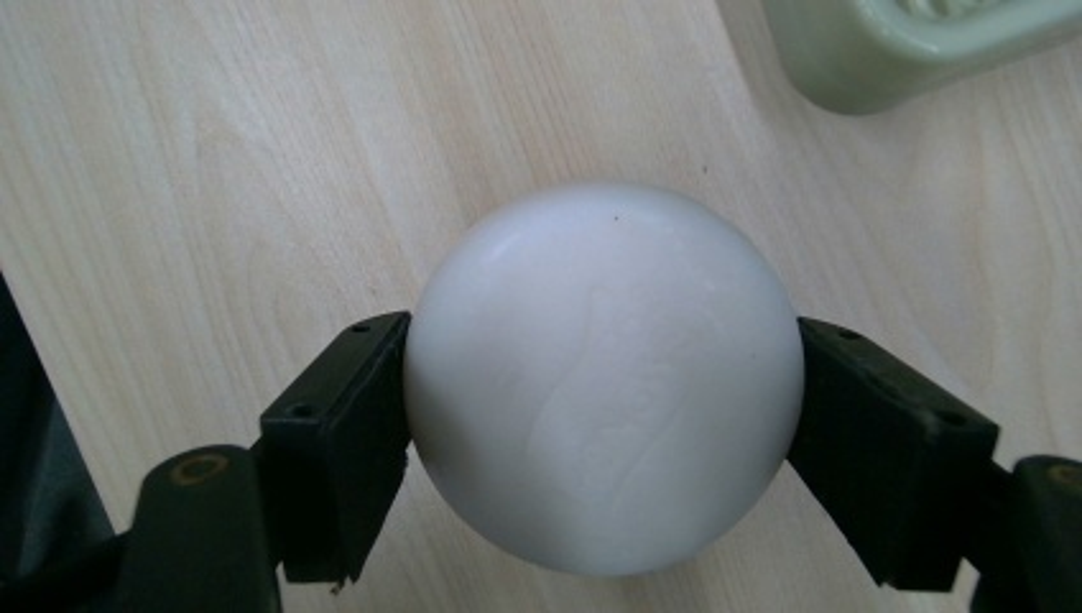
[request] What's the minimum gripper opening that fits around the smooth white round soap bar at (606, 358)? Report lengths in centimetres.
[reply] I'd say 6.0 cm.
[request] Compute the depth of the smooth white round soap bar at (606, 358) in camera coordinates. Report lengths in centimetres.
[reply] The camera is 7.7 cm from the smooth white round soap bar at (606, 358).
